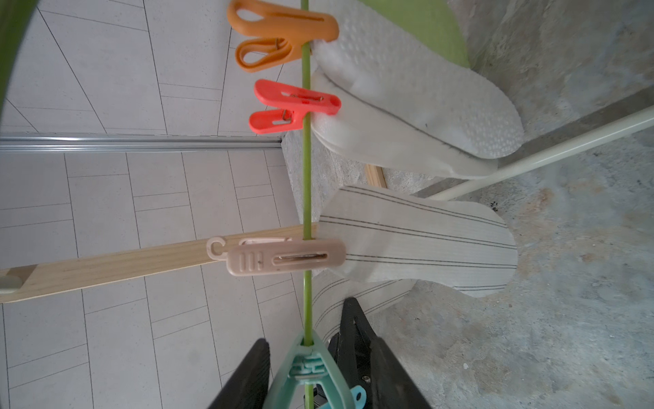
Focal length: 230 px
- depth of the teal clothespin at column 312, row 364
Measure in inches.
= 3.9
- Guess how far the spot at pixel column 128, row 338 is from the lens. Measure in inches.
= 21.8
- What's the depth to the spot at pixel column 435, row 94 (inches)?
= 6.0
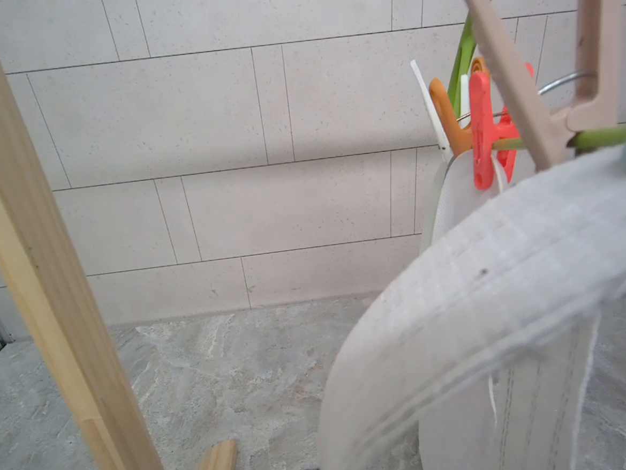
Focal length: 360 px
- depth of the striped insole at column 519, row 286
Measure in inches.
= 2.3
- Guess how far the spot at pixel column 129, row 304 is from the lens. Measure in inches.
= 22.1
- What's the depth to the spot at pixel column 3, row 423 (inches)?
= 15.3
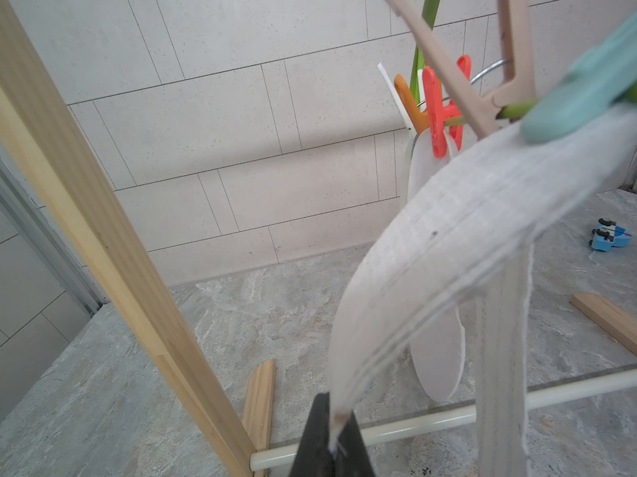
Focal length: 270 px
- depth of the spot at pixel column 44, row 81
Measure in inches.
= 4.8
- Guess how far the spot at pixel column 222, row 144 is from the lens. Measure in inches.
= 18.9
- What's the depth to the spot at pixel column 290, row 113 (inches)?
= 18.4
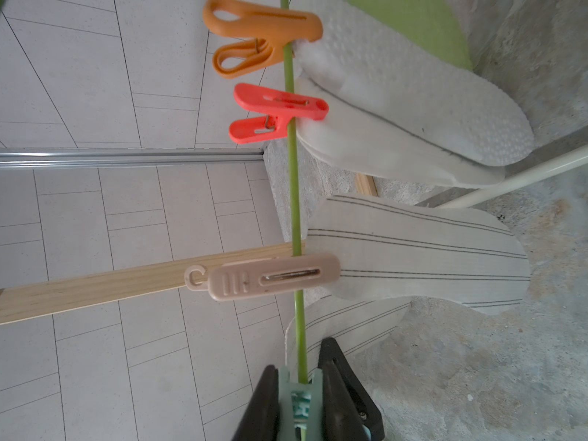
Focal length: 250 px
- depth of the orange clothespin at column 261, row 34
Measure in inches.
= 4.7
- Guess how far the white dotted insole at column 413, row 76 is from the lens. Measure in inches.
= 5.8
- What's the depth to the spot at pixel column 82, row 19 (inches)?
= 14.8
